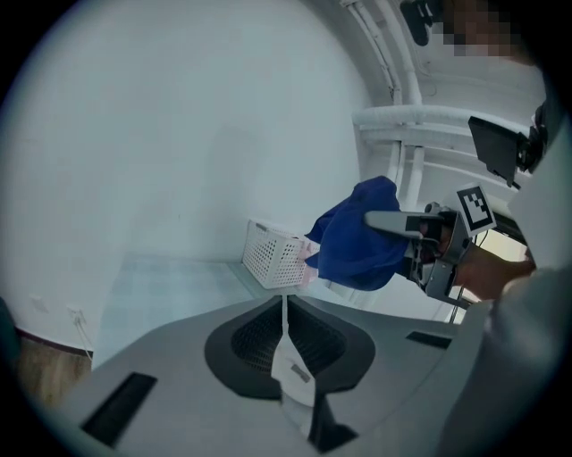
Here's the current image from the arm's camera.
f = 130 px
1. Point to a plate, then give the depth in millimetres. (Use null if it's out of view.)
null
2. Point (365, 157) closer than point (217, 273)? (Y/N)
N.
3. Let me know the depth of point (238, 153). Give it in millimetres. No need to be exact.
477 mm.
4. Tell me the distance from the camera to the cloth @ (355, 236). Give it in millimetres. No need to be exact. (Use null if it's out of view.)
167 mm.
